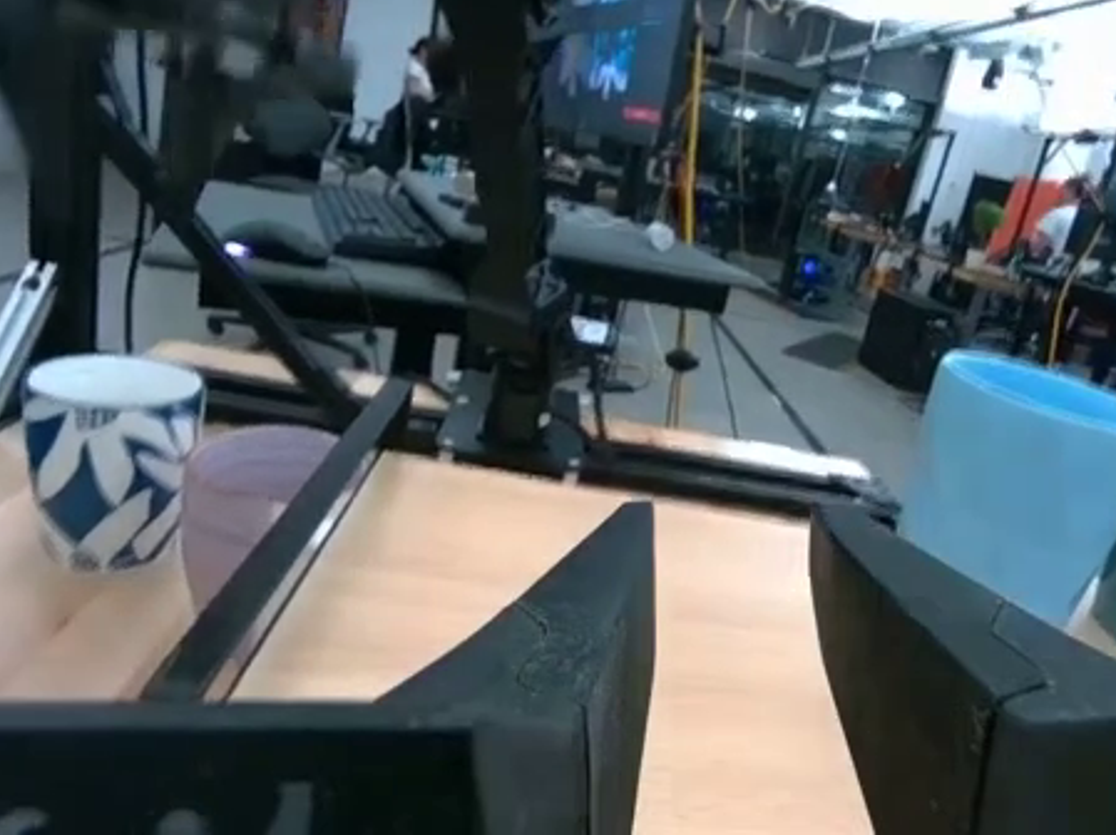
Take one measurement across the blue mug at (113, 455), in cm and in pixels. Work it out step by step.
True span ≈ 12.2 cm
Opposite edges: (113, 356), (113, 570)
Span in pixels = 570 - 356 = 214 px
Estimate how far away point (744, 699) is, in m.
0.25
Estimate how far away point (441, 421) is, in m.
0.71
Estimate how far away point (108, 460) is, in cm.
42.3
